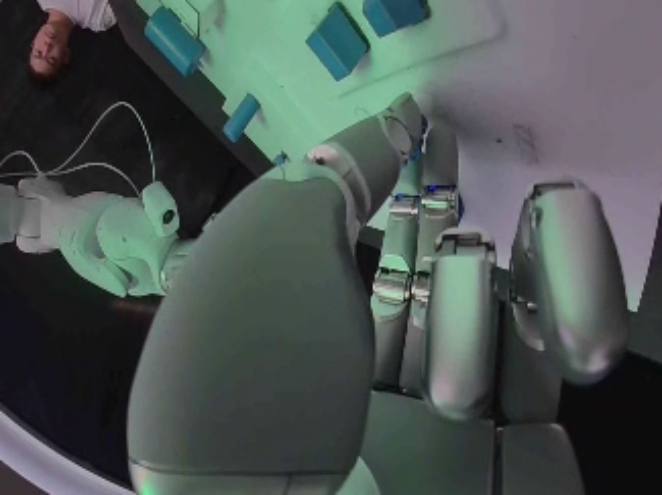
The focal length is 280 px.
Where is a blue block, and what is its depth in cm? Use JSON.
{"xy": [337, 43], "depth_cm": 10.7}
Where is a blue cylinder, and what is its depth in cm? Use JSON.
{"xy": [235, 127], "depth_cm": 22.9}
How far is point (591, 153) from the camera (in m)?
0.087
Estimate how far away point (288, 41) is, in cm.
15.7
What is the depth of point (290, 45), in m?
0.159
